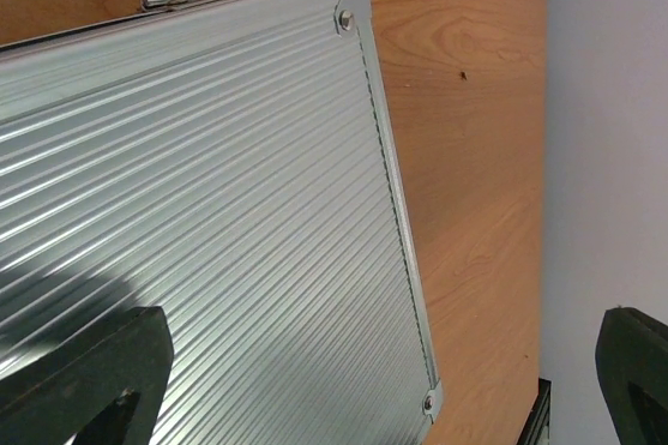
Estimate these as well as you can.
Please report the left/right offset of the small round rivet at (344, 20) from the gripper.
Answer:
I'd say 12 mm to the left.
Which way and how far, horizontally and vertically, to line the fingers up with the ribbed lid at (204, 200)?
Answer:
The move is 42 mm to the left and 17 mm up.
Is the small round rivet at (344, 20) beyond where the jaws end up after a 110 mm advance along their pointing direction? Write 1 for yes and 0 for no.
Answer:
0
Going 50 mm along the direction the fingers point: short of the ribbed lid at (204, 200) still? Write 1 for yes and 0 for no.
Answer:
0
